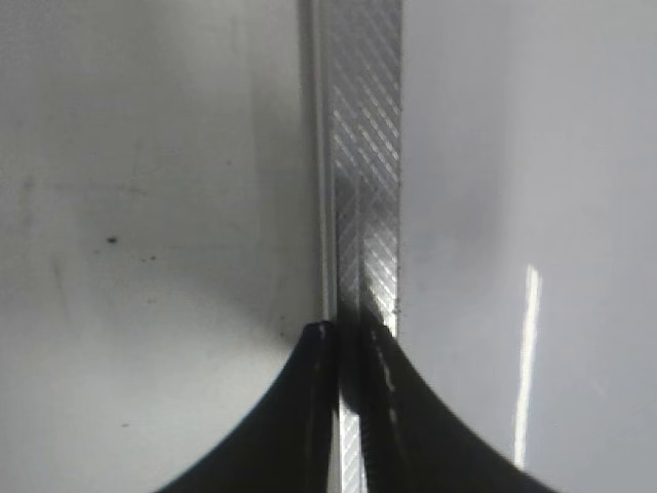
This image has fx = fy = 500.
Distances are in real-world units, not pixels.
* **distance from the point at (x=291, y=299) to the point at (x=652, y=464):** 13.6 cm
* **the point at (x=652, y=464) depth (from camera):** 16.4 cm
* **farther from camera (the point at (x=381, y=154) vs the point at (x=491, y=380)):** the point at (x=491, y=380)
* **range the point at (x=46, y=445) to the point at (x=491, y=380):** 10.9 cm
* **estimated depth of the point at (x=291, y=299):** 11.9 cm
* **the point at (x=104, y=159) depth estimate:** 10.1 cm
